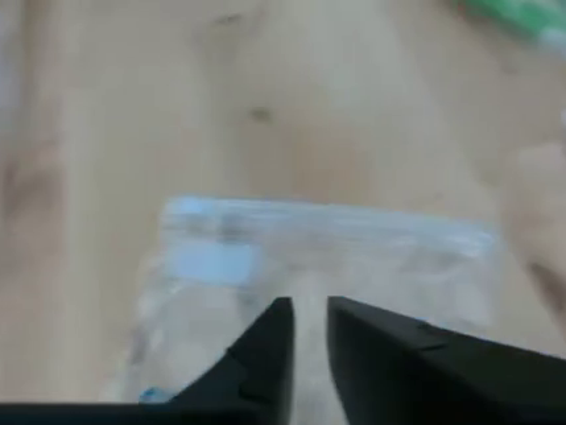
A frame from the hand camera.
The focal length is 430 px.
- the blue bag at [317, 264] z-depth: 8 inches
- the blue bag at [317, 264] L/R: Right
